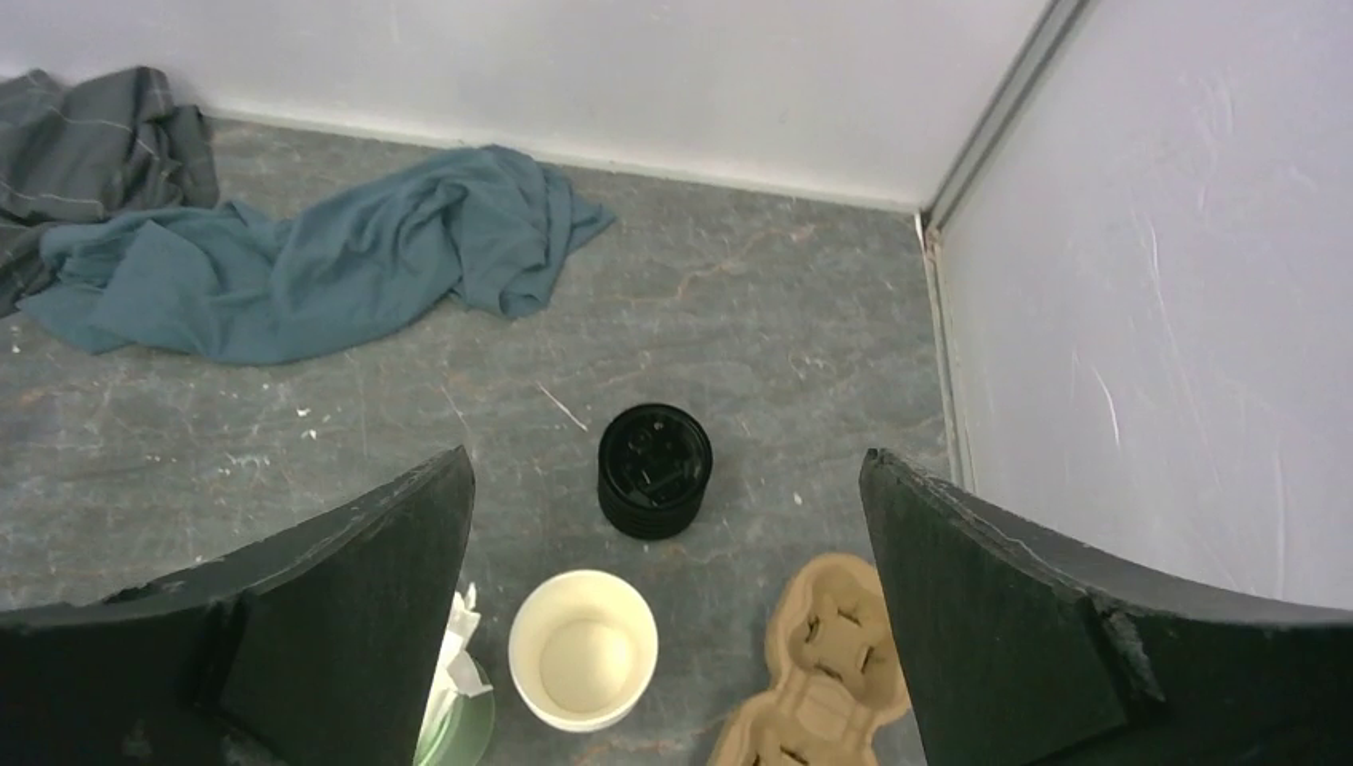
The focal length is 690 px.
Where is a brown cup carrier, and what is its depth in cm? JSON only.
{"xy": [804, 725], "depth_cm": 46.1}
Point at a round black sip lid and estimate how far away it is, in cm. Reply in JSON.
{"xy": [654, 455], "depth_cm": 55.9}
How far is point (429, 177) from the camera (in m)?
0.691
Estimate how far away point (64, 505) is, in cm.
55.7
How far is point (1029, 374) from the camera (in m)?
0.612
